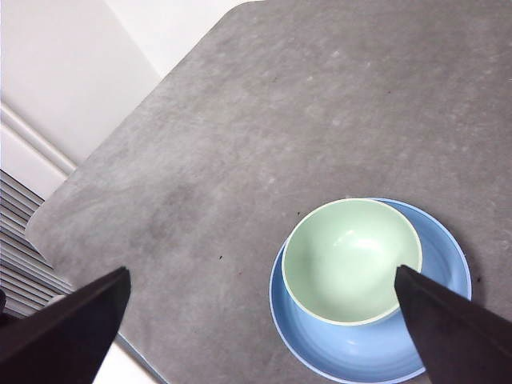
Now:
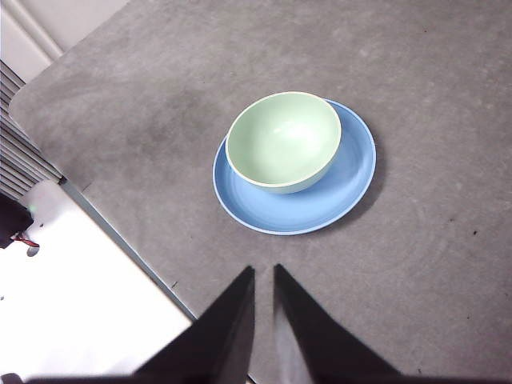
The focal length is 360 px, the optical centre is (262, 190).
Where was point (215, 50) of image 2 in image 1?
[203, 145]
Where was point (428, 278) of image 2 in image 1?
hidden
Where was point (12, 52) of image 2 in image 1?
[34, 177]
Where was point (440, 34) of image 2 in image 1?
[403, 91]
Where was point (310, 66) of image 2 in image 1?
[289, 143]
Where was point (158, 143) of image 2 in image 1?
[158, 240]
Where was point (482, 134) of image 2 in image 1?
[463, 177]
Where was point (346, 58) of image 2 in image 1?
[320, 130]
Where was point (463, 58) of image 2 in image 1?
[430, 109]
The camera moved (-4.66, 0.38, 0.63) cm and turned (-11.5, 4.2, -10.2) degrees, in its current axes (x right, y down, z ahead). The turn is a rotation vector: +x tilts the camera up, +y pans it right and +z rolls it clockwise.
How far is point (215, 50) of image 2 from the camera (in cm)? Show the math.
Same point in image 1: (203, 145)
Lens distortion: small
Without the rotation = (203, 145) rotated by (11.5, -4.2, 10.2) degrees = (188, 55)
Shift in x = 188 - 215 = -27 px
Pixels from centre = 188 - 262 = -74 px
Depth = (focal length * move right - pixels from centre * move ahead) / shift = (360 * (-4.66) - (-74) * 0.63) / (-27) = (-1677.6 - (-46.62)) / (-27) = -1630.98 / (-27) = 60.4 cm
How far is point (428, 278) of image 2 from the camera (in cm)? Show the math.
Same point in image 1: hidden, so can't triangulate
Depth by eye ≈ 35.9 cm
